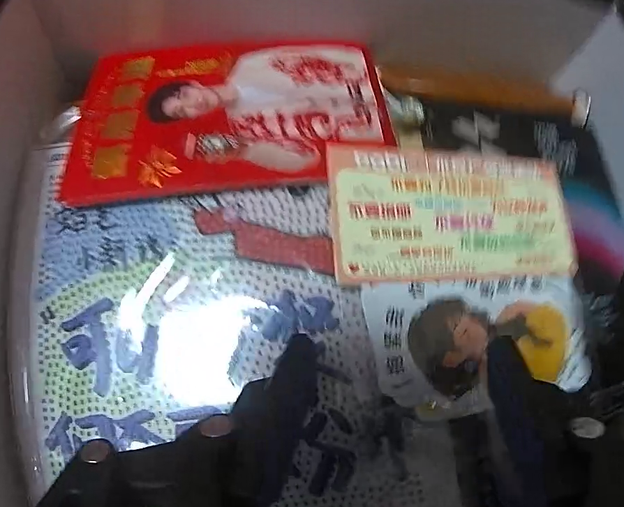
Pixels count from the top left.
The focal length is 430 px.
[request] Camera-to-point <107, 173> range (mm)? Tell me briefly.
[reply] The camera is 160 mm from point <107, 173>.
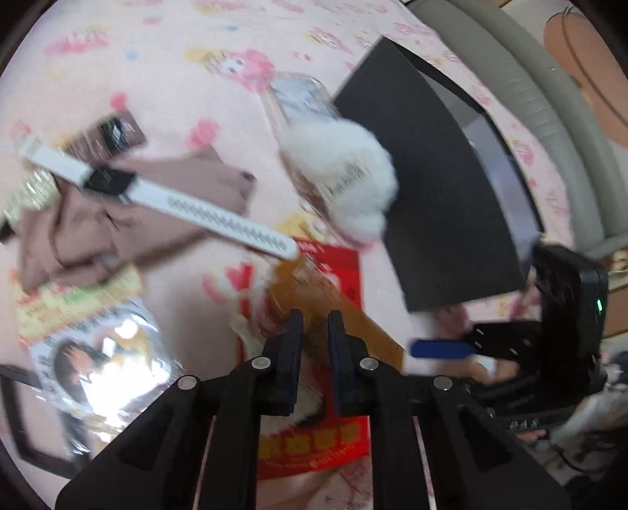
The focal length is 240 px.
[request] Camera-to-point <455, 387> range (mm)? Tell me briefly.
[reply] The camera is 61 mm from point <455, 387>.
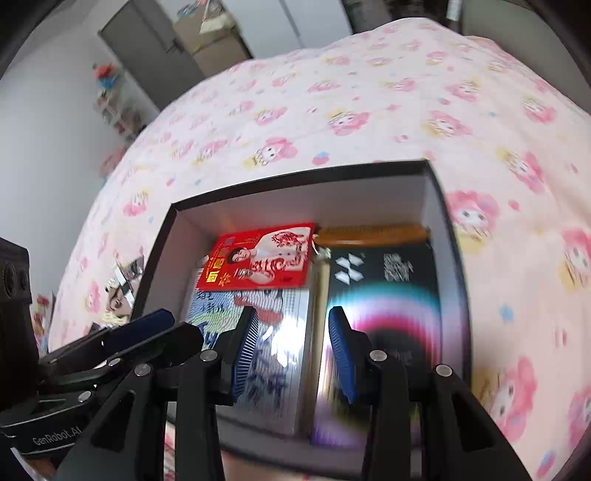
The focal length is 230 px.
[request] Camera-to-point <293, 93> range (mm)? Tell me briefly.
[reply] The camera is 472 mm from point <293, 93>.
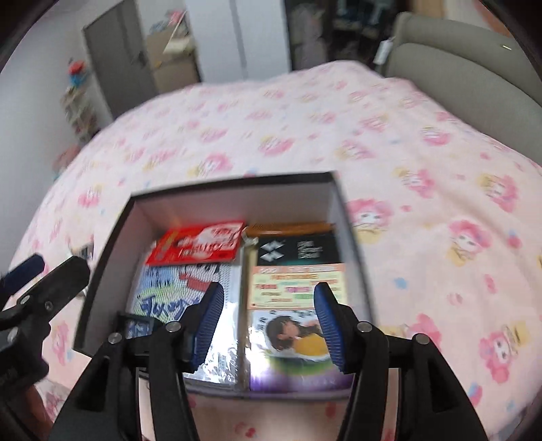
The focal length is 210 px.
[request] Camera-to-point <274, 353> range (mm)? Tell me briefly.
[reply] The camera is 180 mm from point <274, 353>.
